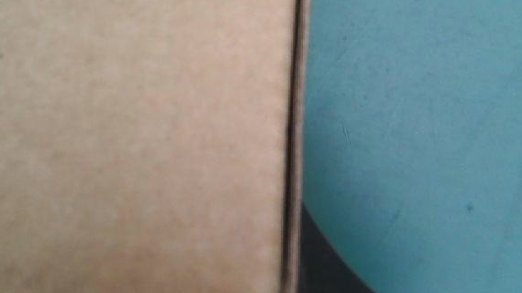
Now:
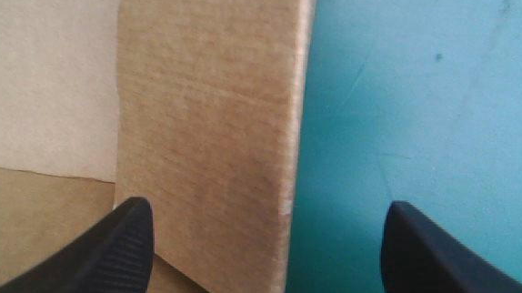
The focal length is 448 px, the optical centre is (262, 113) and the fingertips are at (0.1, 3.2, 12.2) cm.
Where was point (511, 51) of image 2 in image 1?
out of view
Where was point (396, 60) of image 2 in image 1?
[429, 209]
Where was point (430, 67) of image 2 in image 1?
[463, 218]
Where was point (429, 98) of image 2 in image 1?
[465, 248]
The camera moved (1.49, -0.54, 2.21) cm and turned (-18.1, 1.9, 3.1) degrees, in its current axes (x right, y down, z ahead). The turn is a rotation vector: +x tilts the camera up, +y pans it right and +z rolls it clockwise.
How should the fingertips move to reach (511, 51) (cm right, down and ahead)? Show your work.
Match in image 1: out of view, so can't triangulate
Depth by eye ≈ 21.4 cm
Right of the camera ≈ 11.7 cm
Down from the camera ≈ -2.9 cm
Offset = (right, down, depth) − fingertips = (11.7, -2.9, 21.4) − (0.1, 3.2, 12.2) = (11.6, -6.1, 9.2) cm
Between the fingers? no
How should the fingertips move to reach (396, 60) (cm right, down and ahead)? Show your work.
Match in image 1: (429, 209)
Lens distortion: small
With the camera's turn undone = (429, 209) rotated by (18.1, -1.9, -3.1) degrees = (411, 57)
Shift in x = 411 − 396 = 15 px
Pixels from centre = 411 − 262 = 149 px
Depth = (focal length × move right − pixels from centre × move ahead) ÷ shift = (448 × 1.49 − 149 × 2.21) ÷ 15 = (667.52 − 329.29) ÷ 15 = 338.23 ÷ 15 = 22.5 cm
Right of the camera = (x − centre x) × depth ÷ focal length = (396 − 262) × 22.5 ÷ 448 = 6.7 cm
Down from the camera = (y − centre y) × depth ÷ focal length = (60 − 113) × 22.5 ÷ 448 = -2.7 cm
Offset = (right, down, depth) − fingertips = (6.7, -2.7, 22.5) − (0.1, 3.2, 12.2) = (6.6, -5.9, 10.3) cm
Between the fingers? no
